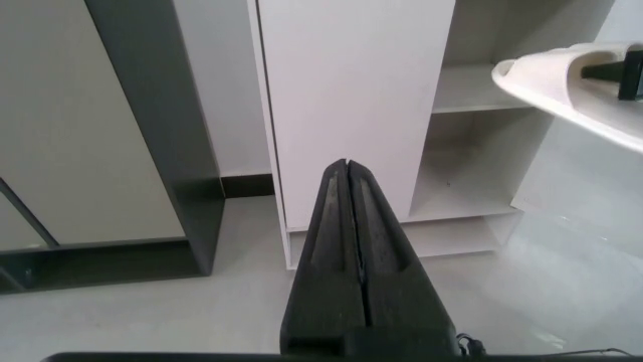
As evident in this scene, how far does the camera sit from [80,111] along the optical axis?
493 mm

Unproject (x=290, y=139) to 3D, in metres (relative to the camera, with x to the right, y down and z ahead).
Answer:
(-0.051, -0.080, 0.560)

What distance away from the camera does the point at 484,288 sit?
0.75m

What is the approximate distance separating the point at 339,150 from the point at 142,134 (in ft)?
1.07

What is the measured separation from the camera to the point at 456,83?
2.099 ft

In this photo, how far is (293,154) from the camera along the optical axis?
580 millimetres

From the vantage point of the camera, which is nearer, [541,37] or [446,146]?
[541,37]

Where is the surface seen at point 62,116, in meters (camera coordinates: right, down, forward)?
(-0.394, -0.107, 0.496)

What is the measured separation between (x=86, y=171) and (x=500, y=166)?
85.0 centimetres

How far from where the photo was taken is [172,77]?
2.144ft

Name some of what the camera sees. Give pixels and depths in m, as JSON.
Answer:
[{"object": "floor", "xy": [201, 312], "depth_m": 0.717}]

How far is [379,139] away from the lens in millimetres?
574

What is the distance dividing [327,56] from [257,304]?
0.54 metres

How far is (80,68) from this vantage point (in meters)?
0.46

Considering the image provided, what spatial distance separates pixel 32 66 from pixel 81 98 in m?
0.07

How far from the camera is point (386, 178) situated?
0.63 meters
